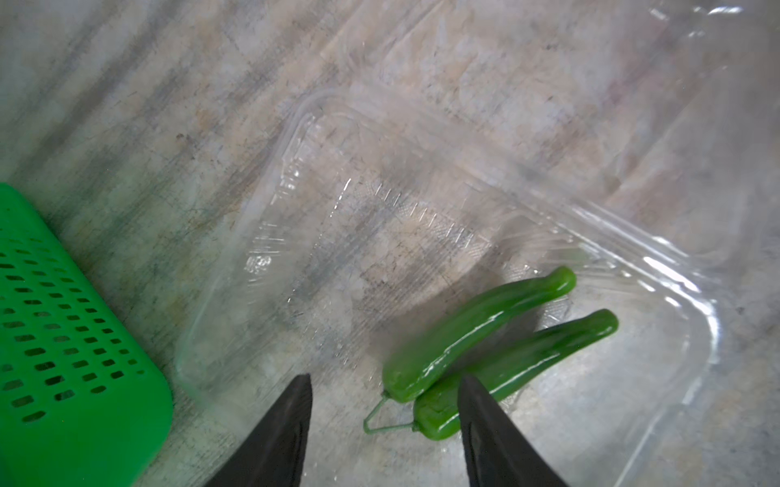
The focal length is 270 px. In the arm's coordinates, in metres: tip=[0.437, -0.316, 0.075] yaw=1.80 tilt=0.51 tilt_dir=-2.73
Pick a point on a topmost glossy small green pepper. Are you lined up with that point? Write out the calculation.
Topmost glossy small green pepper: at (415, 367)
Spot straight below the gripper: (397, 335)
Error right in the image ~ 0.009 m
Error up in the image ~ -0.008 m
Image right, in the arm's axes = (cos(yaw), sin(yaw)) = (cos(1.80), sin(1.80)) = (-0.227, 0.974)
Image up, in the arm's axes = (-sin(yaw), cos(yaw)) = (-0.974, -0.227)
Move = error right * image right + error up * image up = 0.009 * (-0.227, 0.974) + (-0.008) * (-0.974, -0.227) = (0.006, 0.011) m
Goal = tip + move = (0.437, -0.316) + (0.006, 0.011) = (0.443, -0.305) m
Length of the move = sqrt(0.006**2 + 0.011**2) = 0.013 m
Lined up (within 0.02 m)? 0.013 < 0.02, so yes
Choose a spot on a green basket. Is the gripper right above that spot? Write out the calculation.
Green basket: at (85, 393)
Spot straight below the gripper: (397, 335)
Error right in the image ~ -0.140 m
Error up in the image ~ -0.016 m
Image right, in the arm's axes = (cos(yaw), sin(yaw)) = (cos(1.80), sin(1.80)) = (-0.227, 0.974)
Image up, in the arm's axes = (-sin(yaw), cos(yaw)) = (-0.974, -0.227)
Move = error right * image right + error up * image up = -0.140 * (-0.227, 0.974) + (-0.016) * (-0.974, -0.227) = (0.047, -0.133) m
Goal = tip + move = (0.437, -0.316) + (0.047, -0.133) = (0.484, -0.449) m
Length of the move = sqrt(0.047**2 + (-0.133)**2) = 0.141 m
Lined up (within 0.02 m)? 0.141 >= 0.02, so no
